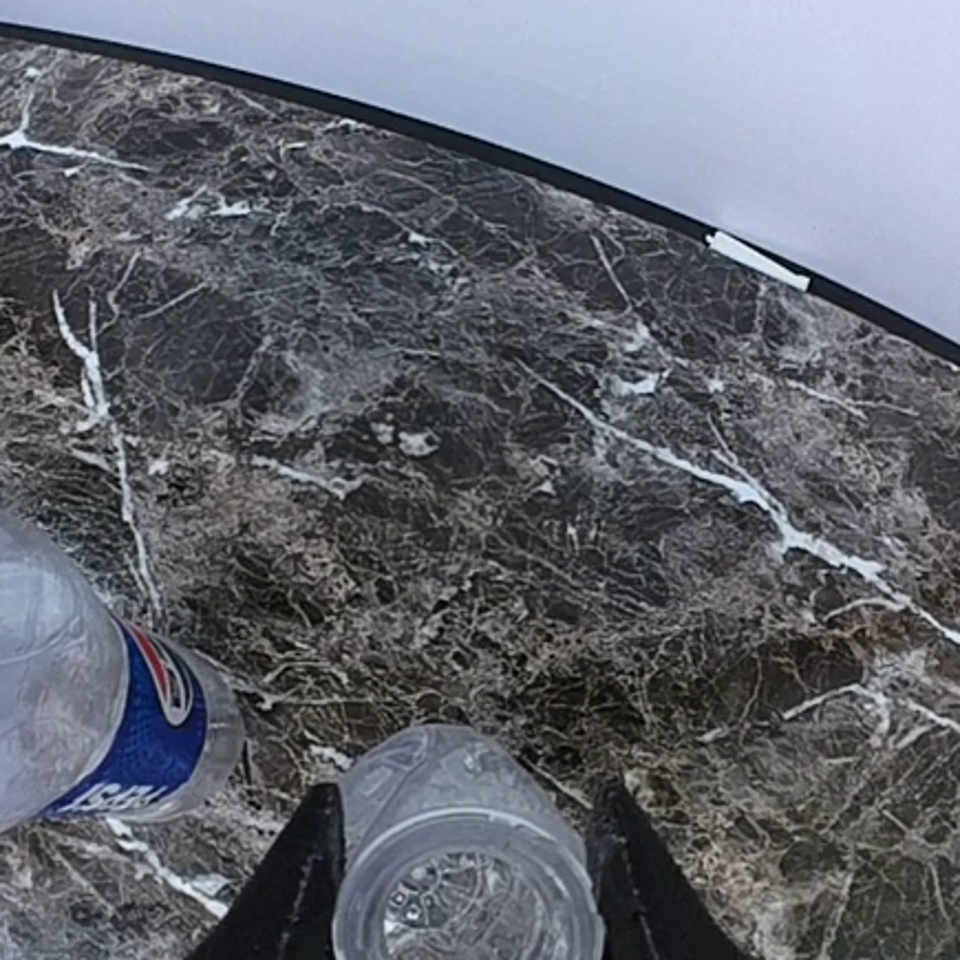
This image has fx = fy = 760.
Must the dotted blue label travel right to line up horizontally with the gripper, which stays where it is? yes
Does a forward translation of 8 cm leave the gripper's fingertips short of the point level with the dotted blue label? no
